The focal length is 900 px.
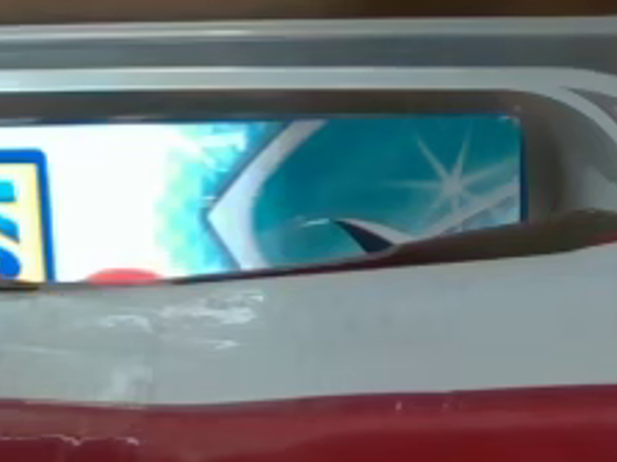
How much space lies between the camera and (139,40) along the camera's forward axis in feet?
0.597

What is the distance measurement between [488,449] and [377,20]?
0.130m

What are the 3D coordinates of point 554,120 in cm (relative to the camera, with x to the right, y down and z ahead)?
(4.6, -2.1, 17.2)

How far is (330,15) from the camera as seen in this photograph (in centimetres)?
17.6

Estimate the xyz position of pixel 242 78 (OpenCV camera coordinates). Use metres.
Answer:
(-0.013, -0.030, 0.180)

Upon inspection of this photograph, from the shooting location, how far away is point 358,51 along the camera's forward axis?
0.176 meters

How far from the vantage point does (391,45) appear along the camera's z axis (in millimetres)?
175

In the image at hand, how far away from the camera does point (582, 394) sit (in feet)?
0.195

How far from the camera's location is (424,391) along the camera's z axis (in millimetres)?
60

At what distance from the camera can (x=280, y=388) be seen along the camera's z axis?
0.201ft

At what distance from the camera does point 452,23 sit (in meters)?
0.173

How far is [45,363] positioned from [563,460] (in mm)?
37

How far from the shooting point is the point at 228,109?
0.180m

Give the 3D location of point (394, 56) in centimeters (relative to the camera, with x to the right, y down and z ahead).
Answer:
(1.6, -3.4, 17.5)
